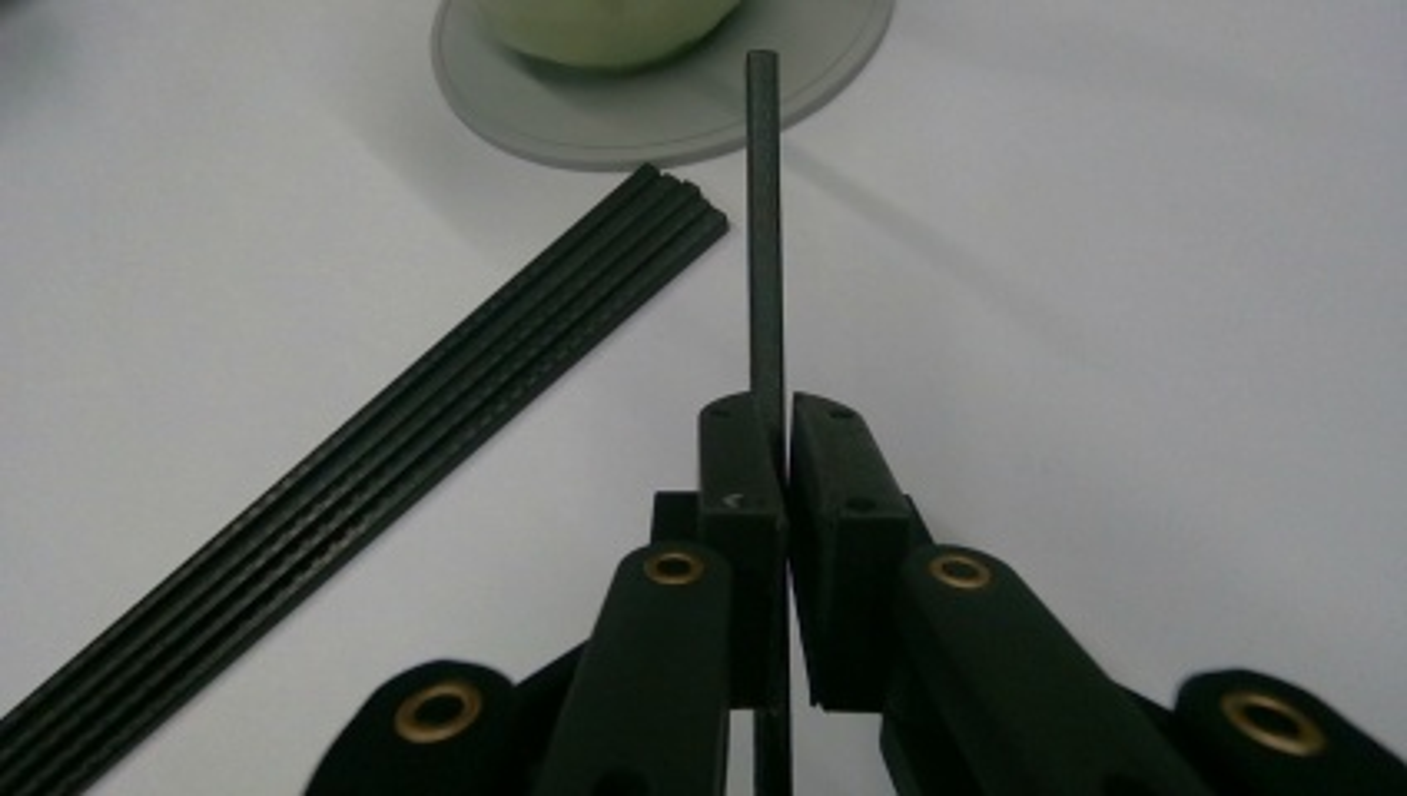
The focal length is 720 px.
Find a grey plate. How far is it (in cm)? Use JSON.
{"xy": [579, 121], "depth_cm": 22.1}
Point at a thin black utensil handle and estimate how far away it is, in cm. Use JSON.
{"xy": [240, 585], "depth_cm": 16.7}
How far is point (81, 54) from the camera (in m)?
0.282
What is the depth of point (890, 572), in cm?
7.2
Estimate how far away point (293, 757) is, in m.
0.152
